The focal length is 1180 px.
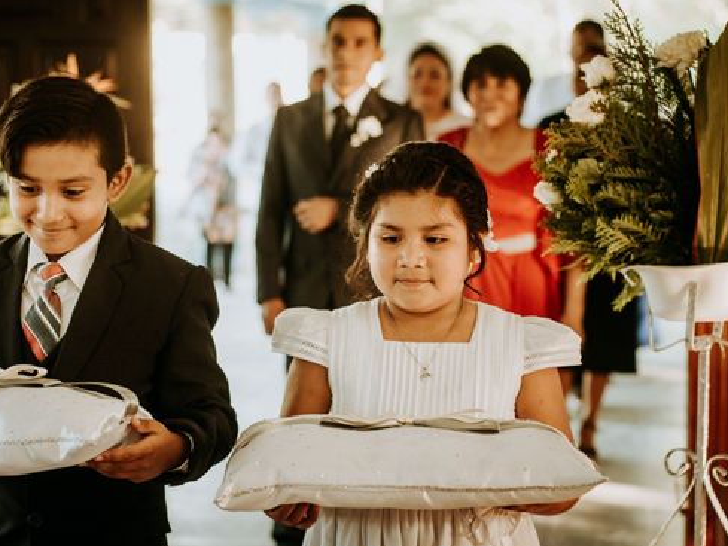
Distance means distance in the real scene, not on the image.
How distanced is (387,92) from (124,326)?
31.9ft

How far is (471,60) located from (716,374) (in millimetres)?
1331

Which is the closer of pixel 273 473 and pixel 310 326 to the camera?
pixel 273 473

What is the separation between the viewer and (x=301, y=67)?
16.2 m

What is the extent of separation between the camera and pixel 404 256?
1.77 metres

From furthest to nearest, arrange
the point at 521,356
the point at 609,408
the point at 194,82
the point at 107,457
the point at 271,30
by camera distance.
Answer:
the point at 271,30 > the point at 194,82 > the point at 609,408 > the point at 521,356 > the point at 107,457

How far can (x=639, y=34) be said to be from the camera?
2.02 m

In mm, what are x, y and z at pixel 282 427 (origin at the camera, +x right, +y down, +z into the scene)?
(-110, 208, 1585)

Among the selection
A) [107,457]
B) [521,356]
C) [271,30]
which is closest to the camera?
[107,457]

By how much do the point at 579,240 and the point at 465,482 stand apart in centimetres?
68

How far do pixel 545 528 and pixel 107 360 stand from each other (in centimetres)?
256

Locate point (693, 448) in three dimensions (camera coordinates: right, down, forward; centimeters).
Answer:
(78, 42, 282)

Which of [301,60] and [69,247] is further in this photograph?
[301,60]

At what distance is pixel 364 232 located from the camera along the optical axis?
1.93 meters

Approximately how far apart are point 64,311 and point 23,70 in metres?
3.26

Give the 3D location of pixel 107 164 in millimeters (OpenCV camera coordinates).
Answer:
(-377, -160, 1735)

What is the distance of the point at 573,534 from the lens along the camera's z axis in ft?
12.7

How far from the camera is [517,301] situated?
368cm

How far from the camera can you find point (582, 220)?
206 centimetres

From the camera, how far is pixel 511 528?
174 centimetres

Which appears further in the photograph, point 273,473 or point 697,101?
point 697,101

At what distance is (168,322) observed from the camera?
171cm

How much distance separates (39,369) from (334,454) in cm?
40
